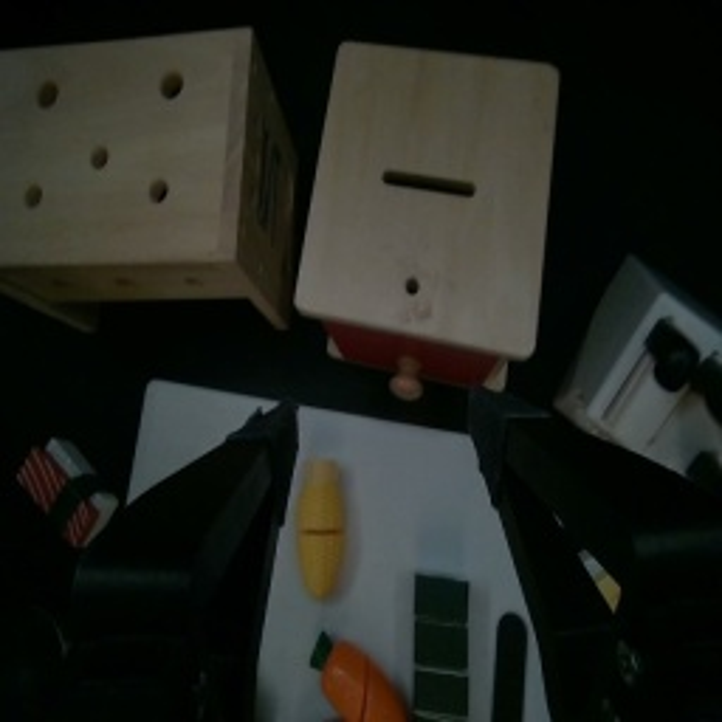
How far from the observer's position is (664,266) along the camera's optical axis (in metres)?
0.366

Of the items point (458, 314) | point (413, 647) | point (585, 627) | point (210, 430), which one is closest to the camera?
point (585, 627)

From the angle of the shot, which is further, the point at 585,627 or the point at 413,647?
the point at 413,647

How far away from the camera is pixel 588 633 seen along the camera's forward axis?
3.97 inches

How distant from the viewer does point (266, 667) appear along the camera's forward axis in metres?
0.356

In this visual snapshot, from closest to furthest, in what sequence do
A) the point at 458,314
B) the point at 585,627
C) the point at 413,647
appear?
the point at 585,627 < the point at 458,314 < the point at 413,647

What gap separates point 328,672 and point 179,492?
0.916ft

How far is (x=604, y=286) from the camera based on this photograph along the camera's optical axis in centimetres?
37.0

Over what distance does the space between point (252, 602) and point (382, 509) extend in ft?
0.873

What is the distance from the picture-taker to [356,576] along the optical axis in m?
0.358

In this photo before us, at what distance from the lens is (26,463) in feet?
1.260

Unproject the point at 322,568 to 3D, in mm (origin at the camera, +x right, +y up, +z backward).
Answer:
(-30, -116, -328)

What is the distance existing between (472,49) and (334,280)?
0.266 m

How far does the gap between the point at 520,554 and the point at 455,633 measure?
9.50 inches

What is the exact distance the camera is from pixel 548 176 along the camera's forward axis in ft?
0.905

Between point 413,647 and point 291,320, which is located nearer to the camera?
point 413,647

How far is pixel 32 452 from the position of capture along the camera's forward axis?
38.5cm

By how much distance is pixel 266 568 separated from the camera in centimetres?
11.3

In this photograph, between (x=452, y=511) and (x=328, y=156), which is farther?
(x=452, y=511)

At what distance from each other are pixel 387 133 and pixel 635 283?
0.593ft

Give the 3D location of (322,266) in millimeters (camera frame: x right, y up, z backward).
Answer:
(-26, 45, -287)

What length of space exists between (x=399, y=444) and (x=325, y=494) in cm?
7.1

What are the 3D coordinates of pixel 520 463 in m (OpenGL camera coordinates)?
(0.039, -0.020, -0.110)
